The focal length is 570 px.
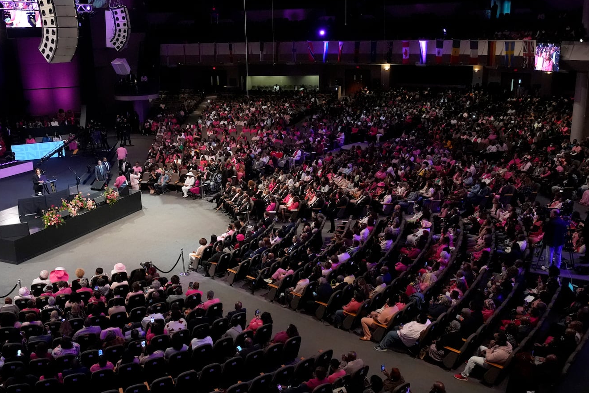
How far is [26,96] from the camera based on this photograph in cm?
2940

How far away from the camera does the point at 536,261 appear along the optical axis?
1217cm

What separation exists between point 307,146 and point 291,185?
4779 mm

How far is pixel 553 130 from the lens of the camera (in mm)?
21254

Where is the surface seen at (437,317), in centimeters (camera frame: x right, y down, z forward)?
(235, 200, 944)

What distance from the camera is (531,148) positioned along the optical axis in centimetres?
1946

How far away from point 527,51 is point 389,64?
15.9m

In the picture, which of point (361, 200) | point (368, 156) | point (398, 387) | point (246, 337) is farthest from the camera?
point (368, 156)

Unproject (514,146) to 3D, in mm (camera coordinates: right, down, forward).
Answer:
(7997, -1831, 20930)

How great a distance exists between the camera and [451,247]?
12.2 metres

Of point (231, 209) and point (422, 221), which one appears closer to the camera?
point (422, 221)

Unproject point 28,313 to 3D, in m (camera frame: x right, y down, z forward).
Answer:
(-4.45, 1.96, 9.32)

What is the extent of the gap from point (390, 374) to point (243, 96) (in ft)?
98.8

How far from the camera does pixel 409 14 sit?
3762 cm

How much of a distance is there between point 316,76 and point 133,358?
3511 cm

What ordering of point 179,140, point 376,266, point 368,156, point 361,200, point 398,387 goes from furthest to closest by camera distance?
point 179,140 > point 368,156 > point 361,200 > point 376,266 > point 398,387

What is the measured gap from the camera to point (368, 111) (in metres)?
28.6

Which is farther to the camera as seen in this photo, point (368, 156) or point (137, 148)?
point (137, 148)

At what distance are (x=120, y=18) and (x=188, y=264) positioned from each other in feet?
20.4

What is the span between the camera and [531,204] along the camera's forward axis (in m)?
14.1

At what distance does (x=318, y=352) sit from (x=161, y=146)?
1545 cm

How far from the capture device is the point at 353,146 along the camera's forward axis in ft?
68.9

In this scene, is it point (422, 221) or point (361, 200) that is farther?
point (361, 200)
